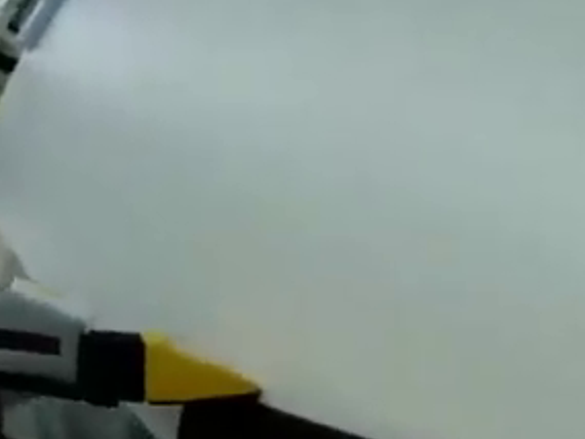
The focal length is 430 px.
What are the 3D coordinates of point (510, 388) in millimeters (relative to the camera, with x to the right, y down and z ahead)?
(65, 51, 112)

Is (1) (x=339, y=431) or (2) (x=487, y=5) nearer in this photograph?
(1) (x=339, y=431)

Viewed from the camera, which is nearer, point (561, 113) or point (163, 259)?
point (561, 113)

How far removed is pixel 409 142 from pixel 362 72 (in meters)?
0.044

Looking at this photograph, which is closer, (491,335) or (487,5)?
(491,335)

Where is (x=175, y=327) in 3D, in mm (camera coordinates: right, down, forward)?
(-57, 50, 198)

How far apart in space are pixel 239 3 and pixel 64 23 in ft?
1.326

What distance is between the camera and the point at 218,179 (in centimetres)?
20.9

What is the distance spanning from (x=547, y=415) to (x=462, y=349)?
0.035 m

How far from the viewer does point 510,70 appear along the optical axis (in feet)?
0.464

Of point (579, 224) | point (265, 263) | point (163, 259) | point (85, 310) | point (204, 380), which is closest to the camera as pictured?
point (579, 224)

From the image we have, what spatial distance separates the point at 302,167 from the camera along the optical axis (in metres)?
0.181

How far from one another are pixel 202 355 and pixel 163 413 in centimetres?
4.1

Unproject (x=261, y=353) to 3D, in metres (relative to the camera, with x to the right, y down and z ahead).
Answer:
(-0.013, 0.053, 0.167)

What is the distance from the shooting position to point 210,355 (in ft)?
0.595

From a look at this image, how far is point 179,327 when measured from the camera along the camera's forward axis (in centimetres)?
19.7

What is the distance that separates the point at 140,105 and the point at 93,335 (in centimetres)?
19.3

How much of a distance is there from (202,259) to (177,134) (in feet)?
0.271

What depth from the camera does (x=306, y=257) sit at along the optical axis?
0.167m

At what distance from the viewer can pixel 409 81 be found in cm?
16.5

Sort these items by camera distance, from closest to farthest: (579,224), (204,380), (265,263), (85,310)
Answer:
(579,224)
(204,380)
(265,263)
(85,310)

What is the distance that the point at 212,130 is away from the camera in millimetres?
223

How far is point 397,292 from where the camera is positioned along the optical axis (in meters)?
0.143
